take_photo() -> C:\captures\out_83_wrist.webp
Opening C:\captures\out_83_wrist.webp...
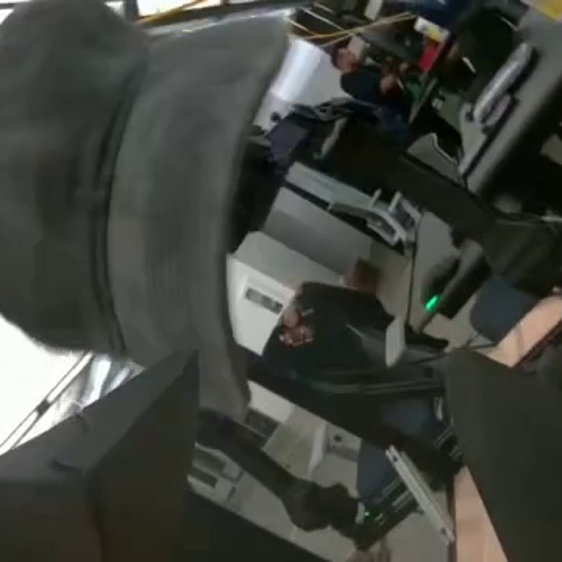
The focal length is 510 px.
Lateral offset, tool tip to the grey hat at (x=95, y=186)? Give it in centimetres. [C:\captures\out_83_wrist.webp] left by 9.4 centimetres
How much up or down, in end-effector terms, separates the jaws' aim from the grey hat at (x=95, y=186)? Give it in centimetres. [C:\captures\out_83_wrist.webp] up by 1.7 centimetres
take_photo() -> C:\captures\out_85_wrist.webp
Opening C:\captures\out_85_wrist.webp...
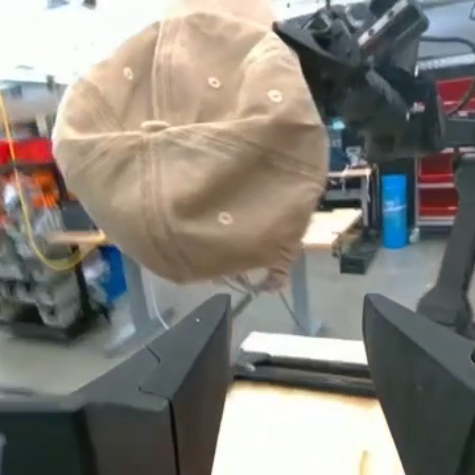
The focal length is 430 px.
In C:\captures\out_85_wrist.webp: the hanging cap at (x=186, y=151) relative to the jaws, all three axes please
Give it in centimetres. left by 6.1 centimetres, up by 1.4 centimetres, forward by 19.7 centimetres
